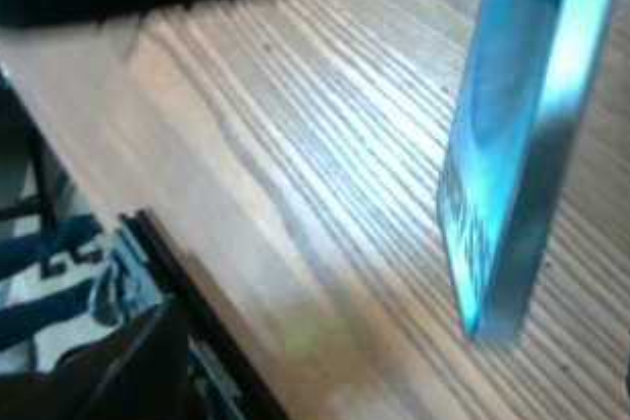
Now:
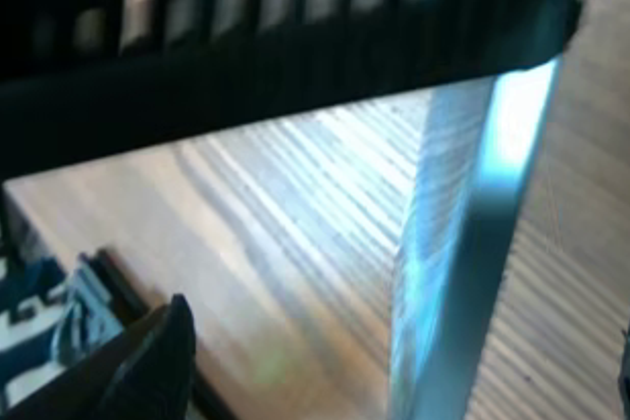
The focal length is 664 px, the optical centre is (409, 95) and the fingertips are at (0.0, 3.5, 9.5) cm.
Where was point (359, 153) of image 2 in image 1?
[406, 132]
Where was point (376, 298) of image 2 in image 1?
[413, 277]
